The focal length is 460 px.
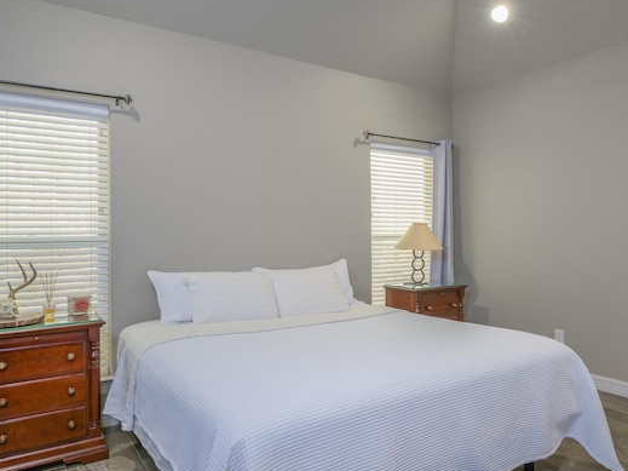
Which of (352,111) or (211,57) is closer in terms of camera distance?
(211,57)

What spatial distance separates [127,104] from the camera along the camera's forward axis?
3104mm

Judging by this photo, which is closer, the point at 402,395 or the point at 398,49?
the point at 402,395

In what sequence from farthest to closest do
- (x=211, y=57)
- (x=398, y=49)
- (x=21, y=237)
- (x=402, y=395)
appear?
1. (x=398, y=49)
2. (x=211, y=57)
3. (x=21, y=237)
4. (x=402, y=395)

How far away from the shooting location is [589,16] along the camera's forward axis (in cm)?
335

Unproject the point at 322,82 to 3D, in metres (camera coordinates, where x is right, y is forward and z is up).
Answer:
(0.08, 3.91, 1.30)

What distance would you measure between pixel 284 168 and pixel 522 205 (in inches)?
86.8

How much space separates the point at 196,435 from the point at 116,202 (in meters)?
1.94

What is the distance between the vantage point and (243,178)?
354 cm

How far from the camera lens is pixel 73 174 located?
9.73ft

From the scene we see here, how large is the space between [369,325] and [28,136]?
2343 mm

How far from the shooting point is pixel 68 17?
9.61 feet

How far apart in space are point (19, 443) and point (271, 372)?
1542mm

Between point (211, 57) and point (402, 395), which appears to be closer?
point (402, 395)

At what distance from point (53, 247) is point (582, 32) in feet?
13.5

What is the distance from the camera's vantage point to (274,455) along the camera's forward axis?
1360mm

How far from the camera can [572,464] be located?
7.76 feet

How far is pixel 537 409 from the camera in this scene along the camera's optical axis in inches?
80.2

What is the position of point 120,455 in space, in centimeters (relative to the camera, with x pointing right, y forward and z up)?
(-107, 262, -122)

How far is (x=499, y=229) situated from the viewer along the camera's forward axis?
4342 millimetres

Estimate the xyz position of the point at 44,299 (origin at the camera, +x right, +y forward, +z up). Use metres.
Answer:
(-1.63, 2.88, -0.39)

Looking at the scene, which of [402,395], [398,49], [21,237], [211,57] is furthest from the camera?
[398,49]

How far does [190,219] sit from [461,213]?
2783 mm
